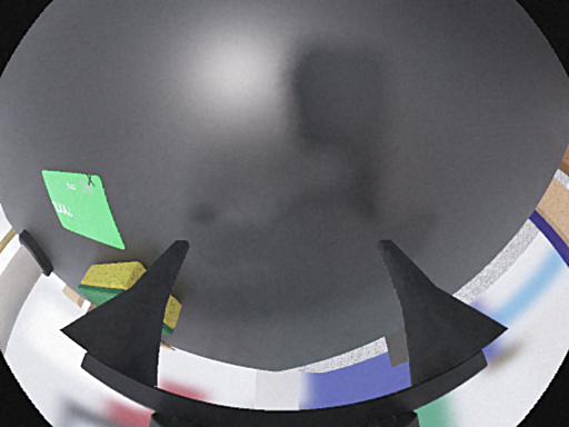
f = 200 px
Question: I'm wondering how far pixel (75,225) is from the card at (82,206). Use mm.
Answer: 35

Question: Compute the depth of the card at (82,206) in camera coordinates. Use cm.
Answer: 7.8

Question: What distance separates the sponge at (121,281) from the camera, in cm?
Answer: 8.8

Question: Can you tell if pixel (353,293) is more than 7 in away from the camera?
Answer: No

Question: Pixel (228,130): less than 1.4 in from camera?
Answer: No

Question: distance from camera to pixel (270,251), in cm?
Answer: 9.5

